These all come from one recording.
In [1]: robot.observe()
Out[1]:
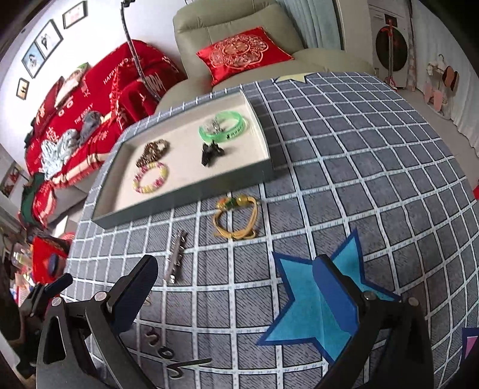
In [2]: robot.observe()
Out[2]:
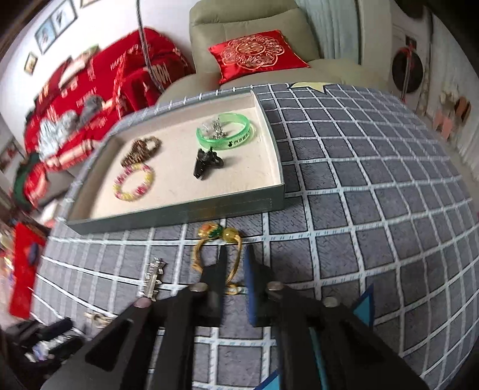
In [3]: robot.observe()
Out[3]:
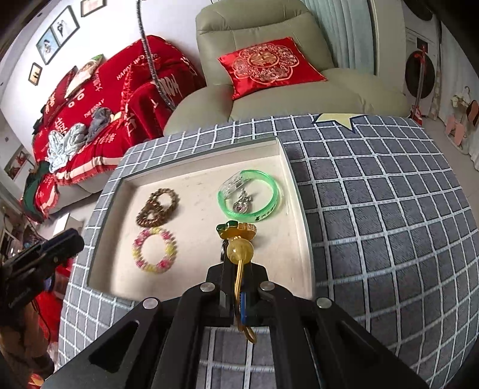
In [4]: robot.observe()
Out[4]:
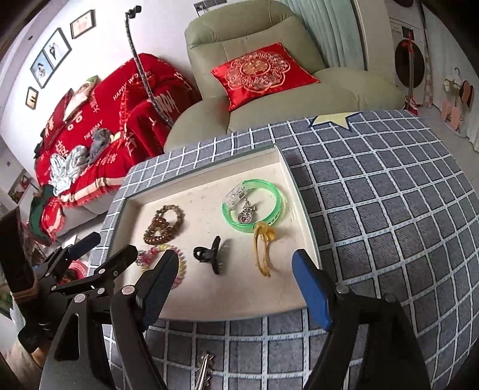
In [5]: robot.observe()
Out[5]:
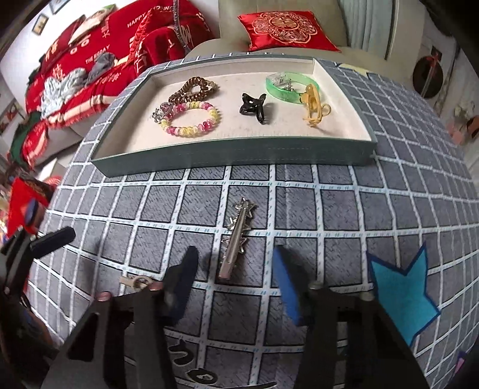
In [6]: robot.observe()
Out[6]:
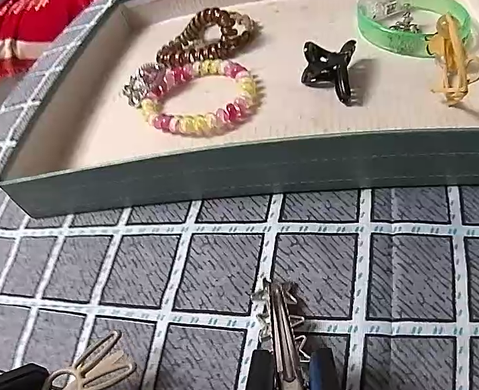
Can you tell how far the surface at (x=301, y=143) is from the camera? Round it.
6 inches

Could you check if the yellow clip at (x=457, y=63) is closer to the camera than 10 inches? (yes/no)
yes

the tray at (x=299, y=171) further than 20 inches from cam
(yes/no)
no

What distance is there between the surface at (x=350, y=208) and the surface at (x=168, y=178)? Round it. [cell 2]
8 inches

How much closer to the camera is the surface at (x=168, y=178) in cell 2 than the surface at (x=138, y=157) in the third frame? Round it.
7 inches

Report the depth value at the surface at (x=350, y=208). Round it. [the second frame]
6 inches

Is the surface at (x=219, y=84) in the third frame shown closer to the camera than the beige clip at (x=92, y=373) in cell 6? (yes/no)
no

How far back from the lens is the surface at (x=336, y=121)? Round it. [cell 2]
9 inches

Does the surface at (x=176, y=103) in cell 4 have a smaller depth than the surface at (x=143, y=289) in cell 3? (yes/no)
no

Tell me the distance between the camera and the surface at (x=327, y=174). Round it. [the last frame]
7 inches

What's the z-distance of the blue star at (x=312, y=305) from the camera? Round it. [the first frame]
5 inches

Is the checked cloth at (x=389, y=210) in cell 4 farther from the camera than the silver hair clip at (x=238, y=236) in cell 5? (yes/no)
yes

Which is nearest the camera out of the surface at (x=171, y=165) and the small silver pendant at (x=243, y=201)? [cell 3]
the small silver pendant at (x=243, y=201)

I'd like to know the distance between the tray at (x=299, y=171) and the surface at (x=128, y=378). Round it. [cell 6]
4 inches

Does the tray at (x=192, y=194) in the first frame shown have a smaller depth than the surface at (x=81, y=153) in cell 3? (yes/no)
yes

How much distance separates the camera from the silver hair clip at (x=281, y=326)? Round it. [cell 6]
5 inches

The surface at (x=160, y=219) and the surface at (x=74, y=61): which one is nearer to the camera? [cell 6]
the surface at (x=160, y=219)

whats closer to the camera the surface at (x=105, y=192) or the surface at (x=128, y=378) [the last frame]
the surface at (x=128, y=378)

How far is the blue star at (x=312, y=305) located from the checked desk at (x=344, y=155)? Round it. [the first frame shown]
7 inches

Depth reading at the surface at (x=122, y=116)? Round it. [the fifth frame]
8 inches

